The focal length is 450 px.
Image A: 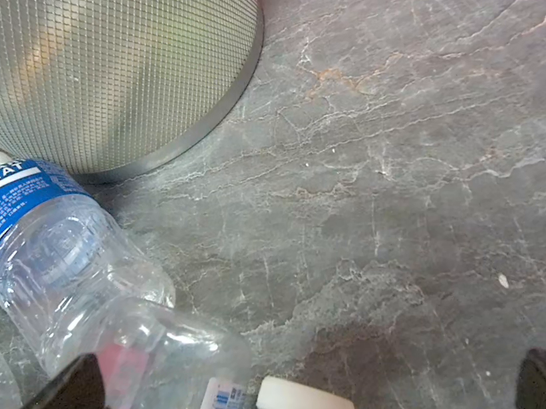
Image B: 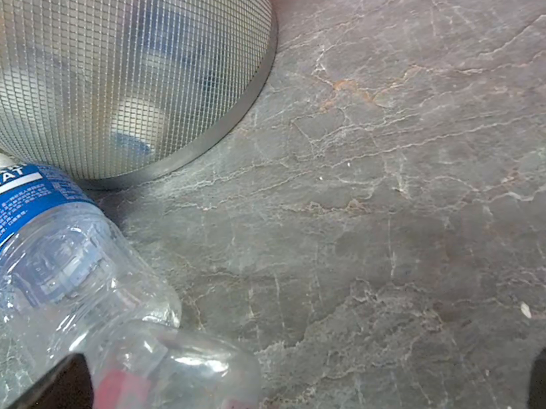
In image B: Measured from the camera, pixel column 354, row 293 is 0.239 m away.
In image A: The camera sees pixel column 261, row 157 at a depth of 0.290 m.
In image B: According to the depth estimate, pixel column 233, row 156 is 0.293 m from the camera.
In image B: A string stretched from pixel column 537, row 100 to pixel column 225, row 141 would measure 0.195 m.
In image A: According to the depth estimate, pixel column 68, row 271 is 0.226 m from the camera.
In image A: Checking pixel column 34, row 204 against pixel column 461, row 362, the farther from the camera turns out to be pixel column 34, row 204.
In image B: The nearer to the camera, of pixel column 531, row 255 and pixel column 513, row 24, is pixel column 531, row 255.
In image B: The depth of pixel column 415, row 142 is 0.260 m.
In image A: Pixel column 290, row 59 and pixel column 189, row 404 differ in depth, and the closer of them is pixel column 189, row 404.
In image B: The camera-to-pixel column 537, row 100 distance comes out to 0.249 m.
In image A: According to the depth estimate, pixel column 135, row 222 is 0.300 m from the camera.
